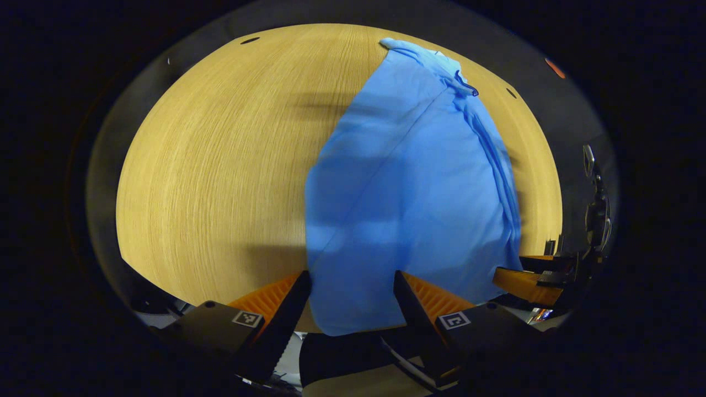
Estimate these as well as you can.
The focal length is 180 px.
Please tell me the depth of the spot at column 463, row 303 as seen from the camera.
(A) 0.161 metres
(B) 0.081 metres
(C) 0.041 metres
B
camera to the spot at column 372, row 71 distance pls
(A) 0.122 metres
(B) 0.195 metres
B
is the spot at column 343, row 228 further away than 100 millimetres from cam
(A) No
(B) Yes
B
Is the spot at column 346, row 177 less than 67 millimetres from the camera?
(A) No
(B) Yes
A
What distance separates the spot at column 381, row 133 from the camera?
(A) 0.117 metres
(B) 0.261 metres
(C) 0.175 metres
C
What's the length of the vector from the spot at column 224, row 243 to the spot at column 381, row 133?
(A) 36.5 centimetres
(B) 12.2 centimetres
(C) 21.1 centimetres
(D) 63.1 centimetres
C
